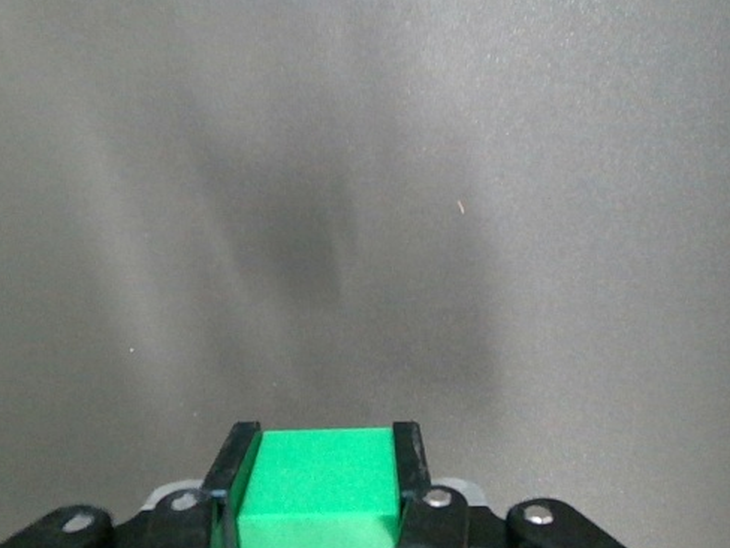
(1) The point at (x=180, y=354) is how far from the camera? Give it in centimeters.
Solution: 23.6 centimeters
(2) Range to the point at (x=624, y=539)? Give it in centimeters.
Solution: 23.6 centimeters
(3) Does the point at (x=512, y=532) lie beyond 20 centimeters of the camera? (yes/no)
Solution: No
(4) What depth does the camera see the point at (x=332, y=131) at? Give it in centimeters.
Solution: 20.8 centimeters
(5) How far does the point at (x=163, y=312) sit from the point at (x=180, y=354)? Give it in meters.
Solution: 0.018 meters
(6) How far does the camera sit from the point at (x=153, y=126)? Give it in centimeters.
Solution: 21.5 centimeters
